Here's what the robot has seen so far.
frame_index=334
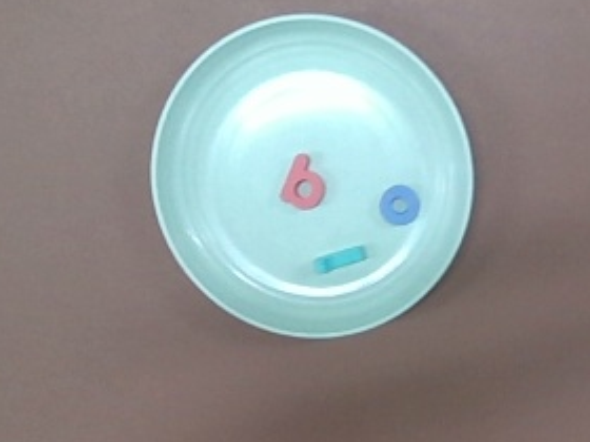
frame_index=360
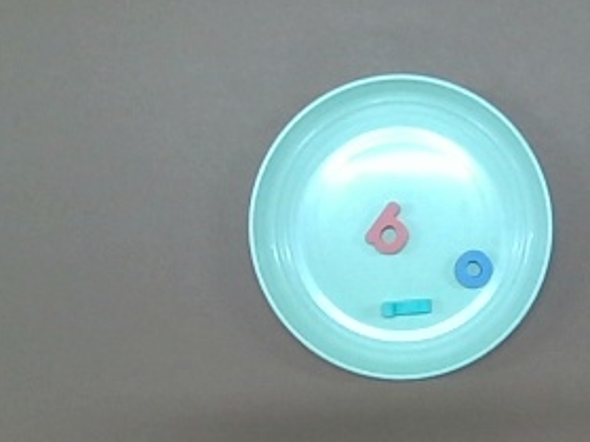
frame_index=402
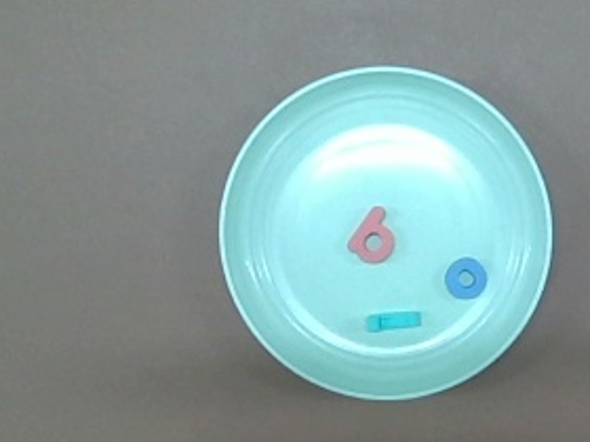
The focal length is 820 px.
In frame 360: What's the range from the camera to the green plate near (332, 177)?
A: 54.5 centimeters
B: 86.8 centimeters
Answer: A
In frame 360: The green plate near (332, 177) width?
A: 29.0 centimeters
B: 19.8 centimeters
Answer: B
